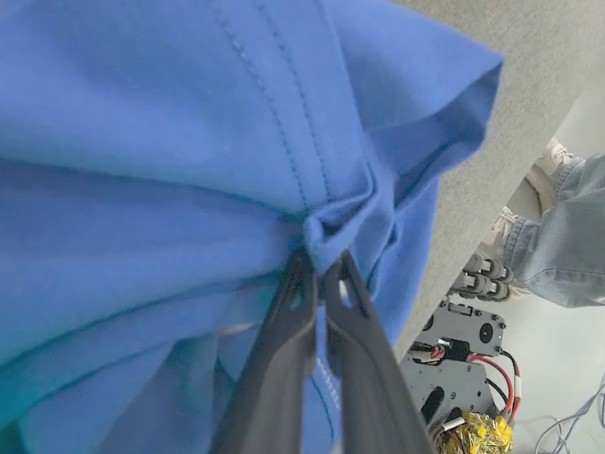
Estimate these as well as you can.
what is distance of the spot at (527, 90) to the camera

Its depth is about 24.9cm.

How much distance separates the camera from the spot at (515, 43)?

Maybe 23.8cm.

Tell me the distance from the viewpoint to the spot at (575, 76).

About 27.3cm from the camera.

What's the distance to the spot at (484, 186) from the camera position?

About 23.2cm.

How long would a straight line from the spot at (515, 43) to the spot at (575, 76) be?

Around 7.1cm, point to point.

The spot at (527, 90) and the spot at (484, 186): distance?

7.3cm or so.

